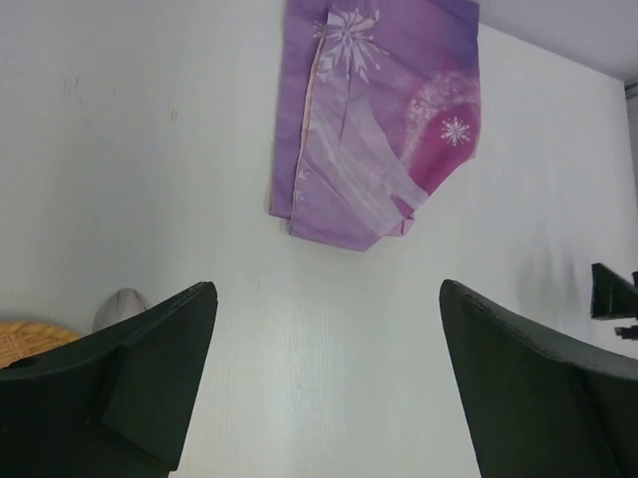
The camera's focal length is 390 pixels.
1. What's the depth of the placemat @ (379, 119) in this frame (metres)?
0.507 m
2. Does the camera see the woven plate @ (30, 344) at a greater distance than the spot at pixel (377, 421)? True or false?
false
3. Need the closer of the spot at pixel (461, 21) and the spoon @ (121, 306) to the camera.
the spoon @ (121, 306)
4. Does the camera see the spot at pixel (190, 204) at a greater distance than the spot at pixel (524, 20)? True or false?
false
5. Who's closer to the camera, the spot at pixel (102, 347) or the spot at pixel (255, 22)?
the spot at pixel (102, 347)
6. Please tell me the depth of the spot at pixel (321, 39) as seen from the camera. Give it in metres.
0.480 m
